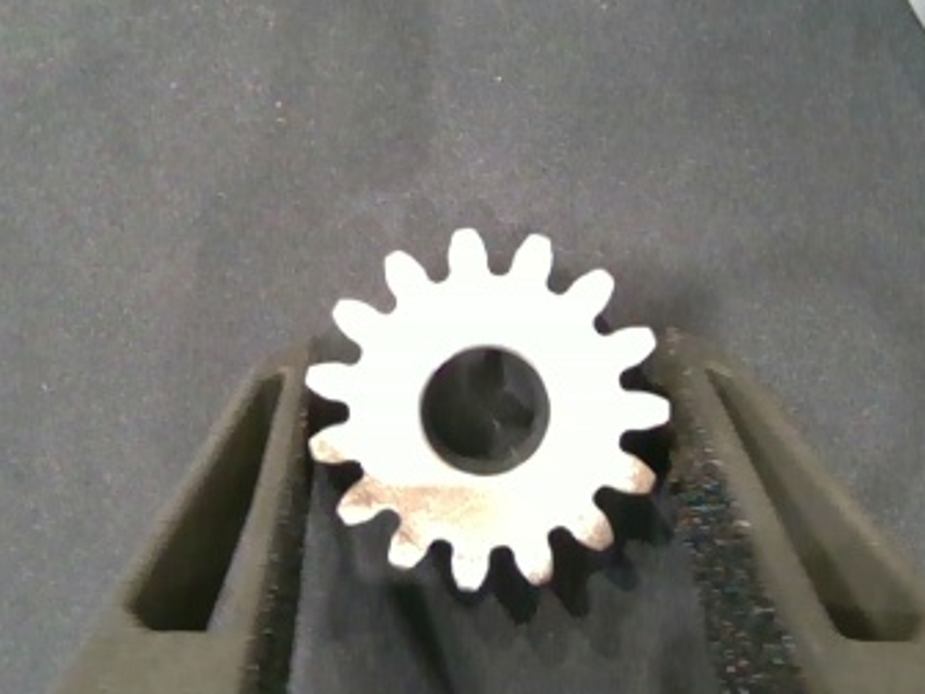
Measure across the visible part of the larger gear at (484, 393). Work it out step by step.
True span ≈ 3.7 cm
Edges: (466, 229), (502, 546)
Apparent span = sqrt((502 - 466)^2 + (546 - 229)^2) = 319 px
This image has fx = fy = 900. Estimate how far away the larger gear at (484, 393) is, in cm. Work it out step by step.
Depth = focal length * true span / apparent span = 900 * 3.7 / 319 = 10.4 cm
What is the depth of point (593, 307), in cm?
10.4
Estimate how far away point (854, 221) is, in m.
0.130
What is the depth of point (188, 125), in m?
0.133
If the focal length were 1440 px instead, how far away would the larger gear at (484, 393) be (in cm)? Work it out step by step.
Depth = focal length * true span / apparent span = 1440 * 3.7 / 319 = 16.7 cm
